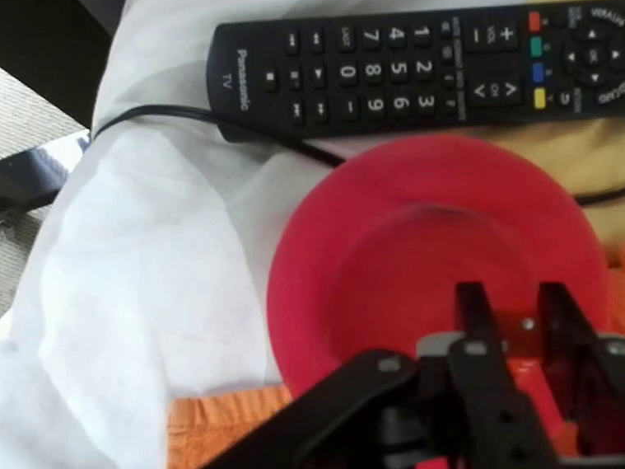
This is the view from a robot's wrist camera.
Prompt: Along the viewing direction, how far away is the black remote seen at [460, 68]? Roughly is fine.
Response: approx. 10 inches

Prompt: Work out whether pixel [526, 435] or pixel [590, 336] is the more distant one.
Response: pixel [590, 336]

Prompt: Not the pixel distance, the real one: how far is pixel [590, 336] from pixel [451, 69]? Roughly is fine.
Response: approx. 6 inches

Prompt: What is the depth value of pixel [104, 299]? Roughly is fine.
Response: approx. 10 inches

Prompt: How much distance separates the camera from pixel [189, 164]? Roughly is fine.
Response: approx. 11 inches

